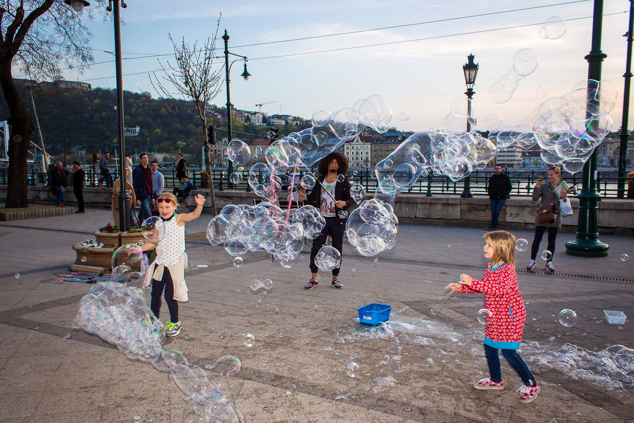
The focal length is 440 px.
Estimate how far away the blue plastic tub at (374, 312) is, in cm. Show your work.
Opposite edges: (357, 309), (390, 309)
Real span: about 32.8 cm
Span in pixels = 390 - 357 = 33 px
Distance from the camera = focal length * real span / span in pixels = 440 * 32.8 / 33 = 437.3 cm
